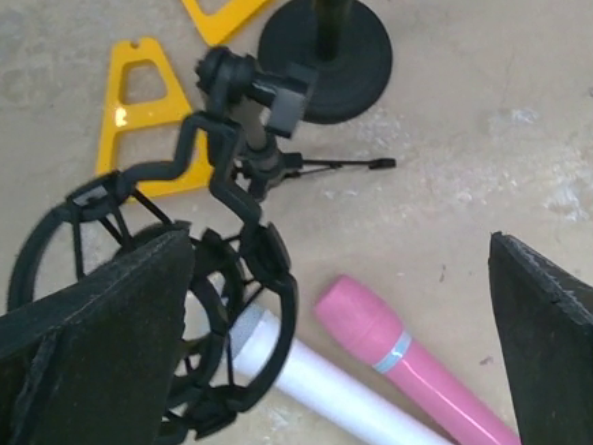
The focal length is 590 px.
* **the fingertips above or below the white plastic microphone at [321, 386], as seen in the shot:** Above.
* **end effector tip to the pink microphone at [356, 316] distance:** 28.1 centimeters.
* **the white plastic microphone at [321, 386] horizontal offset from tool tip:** Left 2.7 centimeters.
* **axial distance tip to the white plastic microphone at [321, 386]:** 6.7 centimeters.
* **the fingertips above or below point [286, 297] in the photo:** Above.
